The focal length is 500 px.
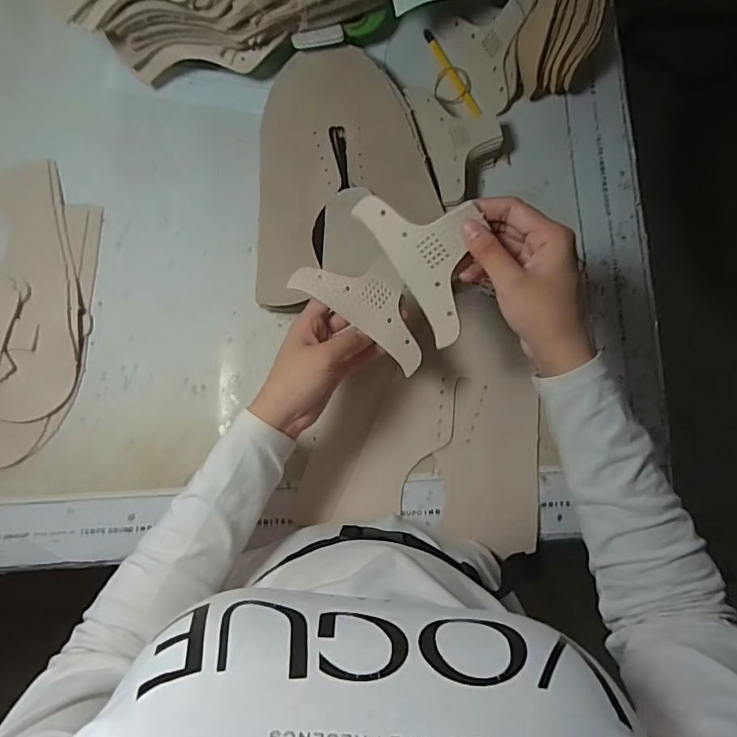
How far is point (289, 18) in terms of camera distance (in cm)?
47.8

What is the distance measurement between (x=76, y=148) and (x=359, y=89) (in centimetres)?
31.4

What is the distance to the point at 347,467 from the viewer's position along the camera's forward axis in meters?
0.501

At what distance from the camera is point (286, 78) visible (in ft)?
1.678

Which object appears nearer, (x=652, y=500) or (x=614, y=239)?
(x=652, y=500)

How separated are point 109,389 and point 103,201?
20.2 cm

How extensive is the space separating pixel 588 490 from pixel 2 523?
1.741 ft

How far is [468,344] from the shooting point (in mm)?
516

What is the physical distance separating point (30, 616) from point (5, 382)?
23.5 centimetres

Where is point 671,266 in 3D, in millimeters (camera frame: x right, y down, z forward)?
(1141, -382, 1889)

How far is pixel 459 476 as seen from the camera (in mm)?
498

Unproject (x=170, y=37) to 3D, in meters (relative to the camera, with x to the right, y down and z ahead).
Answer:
(-0.195, -0.325, 0.501)

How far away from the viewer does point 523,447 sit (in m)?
0.501

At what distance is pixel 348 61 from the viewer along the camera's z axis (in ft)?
1.685

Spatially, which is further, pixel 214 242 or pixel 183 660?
pixel 214 242

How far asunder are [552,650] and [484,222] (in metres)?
0.261

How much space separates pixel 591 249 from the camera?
1.750 feet

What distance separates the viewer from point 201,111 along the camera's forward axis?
1.811 ft

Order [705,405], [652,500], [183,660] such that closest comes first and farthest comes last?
[183,660]
[652,500]
[705,405]

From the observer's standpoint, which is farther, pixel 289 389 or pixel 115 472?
pixel 115 472

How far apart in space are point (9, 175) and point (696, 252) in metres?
2.016

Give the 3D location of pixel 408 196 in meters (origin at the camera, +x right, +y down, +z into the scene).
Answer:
(0.039, -0.168, 0.494)

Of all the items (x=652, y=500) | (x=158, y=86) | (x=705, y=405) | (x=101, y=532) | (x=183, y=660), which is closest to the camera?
(x=183, y=660)
